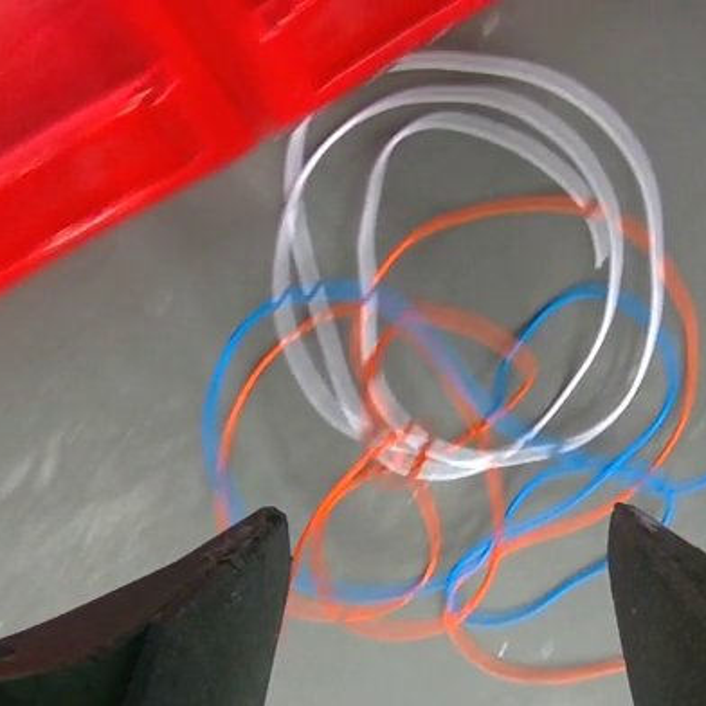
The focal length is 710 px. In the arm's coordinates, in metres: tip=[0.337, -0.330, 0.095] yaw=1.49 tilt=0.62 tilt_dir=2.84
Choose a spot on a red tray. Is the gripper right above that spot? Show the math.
Red tray: at (146, 103)
Where the gripper would land: (412, 432)
Error right in the image: about -0.057 m
Error up in the image: about 0.086 m
Image right, in the arm's axes = (cos(yaw), sin(yaw)) = (cos(1.49), sin(1.49)) = (0.081, 0.997)
Image up, in the arm's axes = (-sin(yaw), cos(yaw)) = (-0.997, 0.081)
Move = error right * image right + error up * image up = -0.057 * (0.081, 0.997) + 0.086 * (-0.997, 0.081) = (-0.090, -0.050) m
New position = tip + move = (0.337, -0.330) + (-0.090, -0.050) = (0.247, -0.380) m
Distance to move = sqrt((-0.090)^2 + (-0.050)^2) = 0.103 m
Lined up (within 0.02 m)? 0.103 >= 0.02, so no
